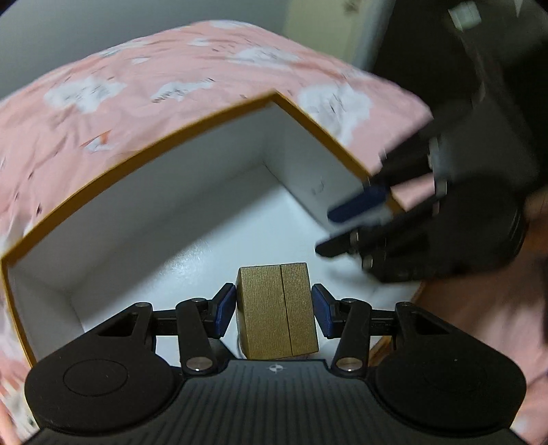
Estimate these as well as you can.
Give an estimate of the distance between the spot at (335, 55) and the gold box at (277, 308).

Approx. 87.6 in

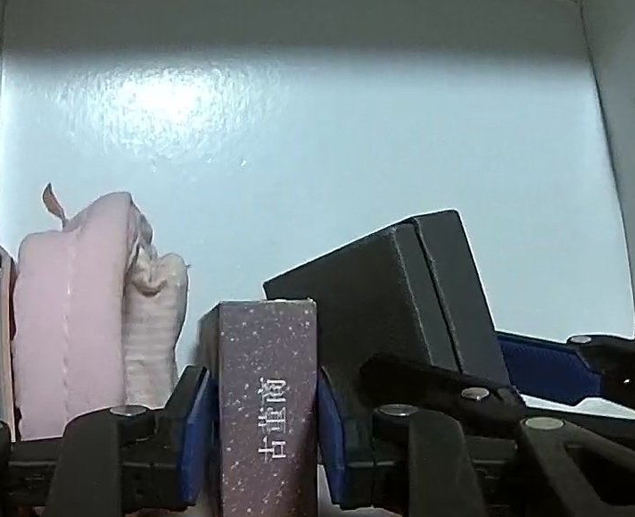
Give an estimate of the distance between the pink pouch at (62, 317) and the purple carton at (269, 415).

Approx. 1.9 in

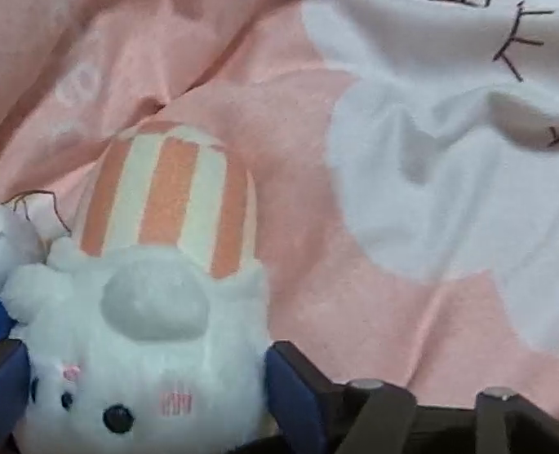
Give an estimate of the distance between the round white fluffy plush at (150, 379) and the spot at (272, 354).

Approx. 1.0 in

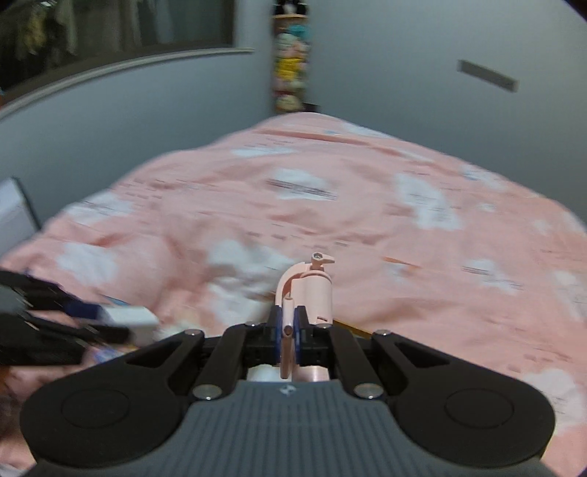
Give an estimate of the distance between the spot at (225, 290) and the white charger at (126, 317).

Approx. 10.3 in

